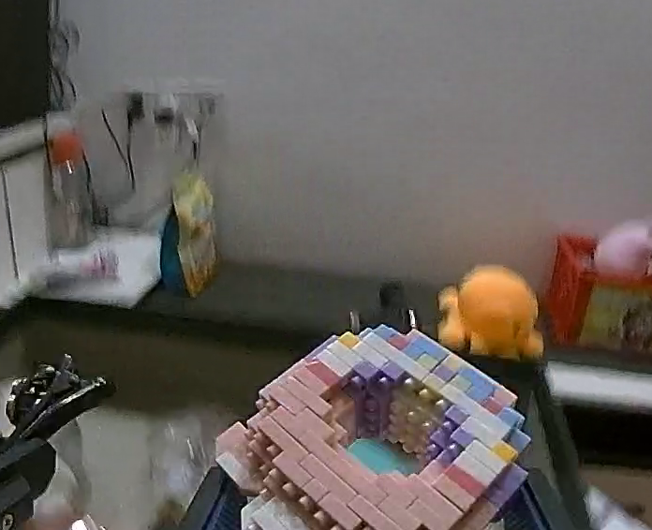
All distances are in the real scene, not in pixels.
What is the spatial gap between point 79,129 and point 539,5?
1036 millimetres

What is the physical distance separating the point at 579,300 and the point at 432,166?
15.92 inches

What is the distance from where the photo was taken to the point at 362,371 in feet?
0.350

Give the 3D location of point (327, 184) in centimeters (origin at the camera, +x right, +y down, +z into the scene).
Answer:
(0.2, -17.0, 122.1)

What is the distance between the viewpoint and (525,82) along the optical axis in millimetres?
1079

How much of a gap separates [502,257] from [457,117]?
320 millimetres

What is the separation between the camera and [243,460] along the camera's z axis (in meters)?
0.101

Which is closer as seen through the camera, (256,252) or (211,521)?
(211,521)

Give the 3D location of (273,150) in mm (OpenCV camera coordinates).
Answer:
(-114, -245, 1214)

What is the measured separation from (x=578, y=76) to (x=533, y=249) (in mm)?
388

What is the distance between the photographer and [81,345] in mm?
294

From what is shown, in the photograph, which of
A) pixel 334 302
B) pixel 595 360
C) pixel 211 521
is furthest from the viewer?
pixel 334 302

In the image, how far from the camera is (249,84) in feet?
3.847

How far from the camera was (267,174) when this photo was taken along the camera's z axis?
1.235 m

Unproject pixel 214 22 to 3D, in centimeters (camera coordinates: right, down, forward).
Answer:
(-23.9, -51.6, 113.6)

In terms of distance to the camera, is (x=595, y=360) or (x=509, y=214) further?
(x=509, y=214)

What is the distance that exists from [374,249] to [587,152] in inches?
19.92

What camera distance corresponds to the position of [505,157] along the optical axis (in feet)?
3.737

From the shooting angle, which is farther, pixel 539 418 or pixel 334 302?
pixel 334 302

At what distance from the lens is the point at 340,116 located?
1166 mm

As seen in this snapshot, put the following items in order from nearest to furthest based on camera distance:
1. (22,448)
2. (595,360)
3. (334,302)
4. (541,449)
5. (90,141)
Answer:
(22,448)
(541,449)
(595,360)
(334,302)
(90,141)

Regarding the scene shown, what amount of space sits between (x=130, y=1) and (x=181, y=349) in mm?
1124

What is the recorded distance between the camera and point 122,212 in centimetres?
130.0
